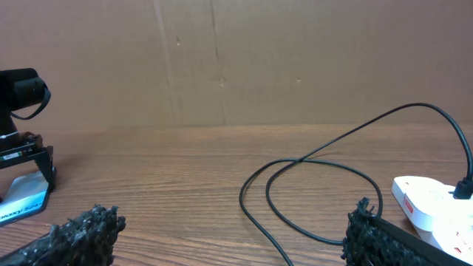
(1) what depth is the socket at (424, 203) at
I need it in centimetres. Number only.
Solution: 27.0
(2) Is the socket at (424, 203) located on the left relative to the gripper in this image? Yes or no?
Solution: No
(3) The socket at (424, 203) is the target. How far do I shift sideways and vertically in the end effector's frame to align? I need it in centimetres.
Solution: right: 21.5, down: 11.5
